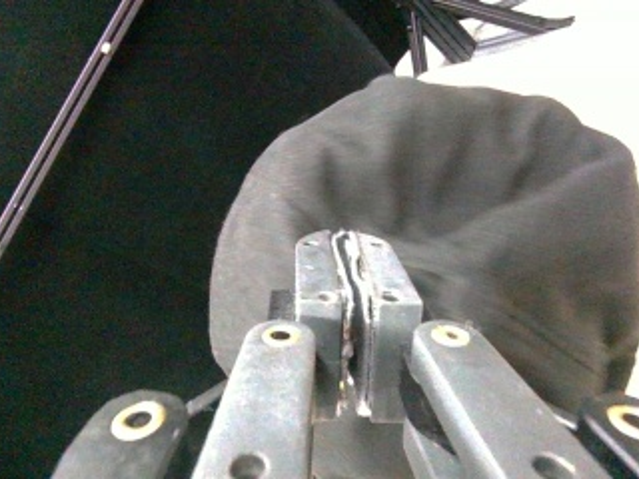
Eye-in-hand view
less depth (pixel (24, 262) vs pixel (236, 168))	Pixel (24, 262)
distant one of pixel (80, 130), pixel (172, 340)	Pixel (172, 340)
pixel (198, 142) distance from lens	118.3 cm
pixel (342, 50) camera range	138.0 cm
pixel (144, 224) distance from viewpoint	114.5 cm
